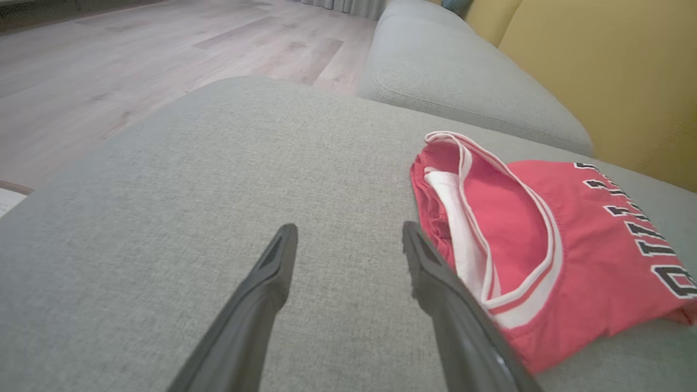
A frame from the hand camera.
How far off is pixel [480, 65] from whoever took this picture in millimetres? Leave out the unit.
735
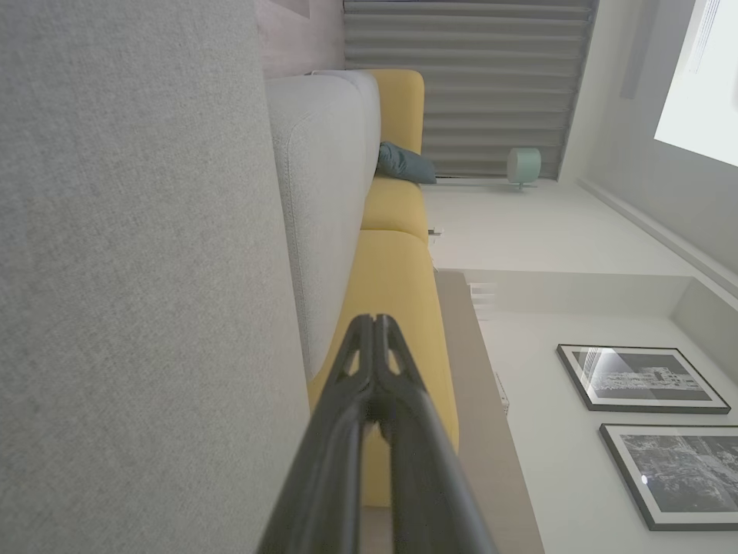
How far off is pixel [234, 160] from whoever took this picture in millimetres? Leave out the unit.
286
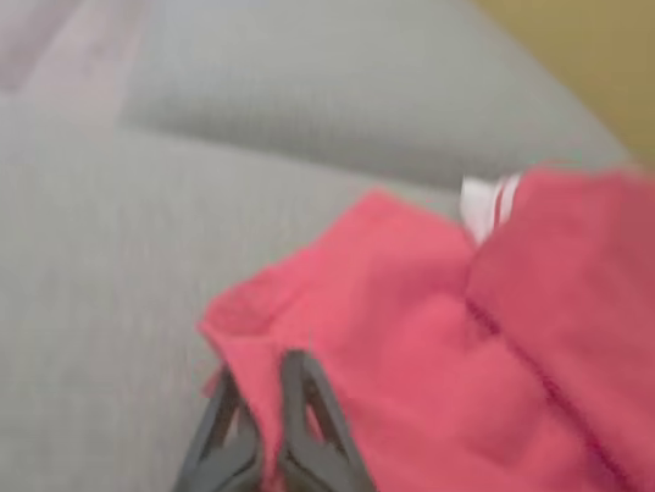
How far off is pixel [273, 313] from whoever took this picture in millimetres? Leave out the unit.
225
